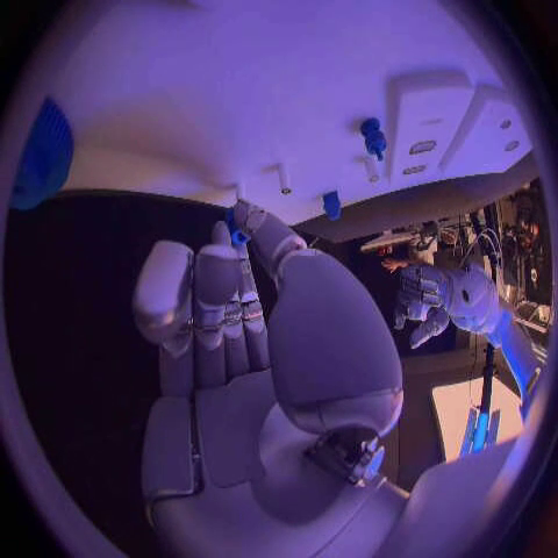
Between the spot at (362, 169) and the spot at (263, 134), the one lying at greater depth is the spot at (362, 169).
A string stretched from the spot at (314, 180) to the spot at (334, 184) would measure 27 millimeters.
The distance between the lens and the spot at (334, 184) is 150 millimeters.
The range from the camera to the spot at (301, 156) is 103 millimeters.
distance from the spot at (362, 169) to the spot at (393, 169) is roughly 31 millimeters
